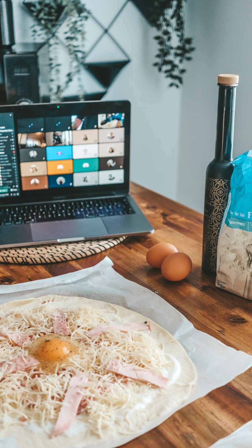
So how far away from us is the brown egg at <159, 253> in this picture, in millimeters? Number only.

1025

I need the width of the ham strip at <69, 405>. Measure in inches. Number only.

0.8

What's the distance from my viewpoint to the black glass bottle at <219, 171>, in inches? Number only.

37.3

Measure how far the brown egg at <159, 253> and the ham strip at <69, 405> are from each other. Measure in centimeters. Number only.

34.1

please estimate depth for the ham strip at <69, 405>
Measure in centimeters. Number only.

75.8

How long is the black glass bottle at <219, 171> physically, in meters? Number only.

0.305

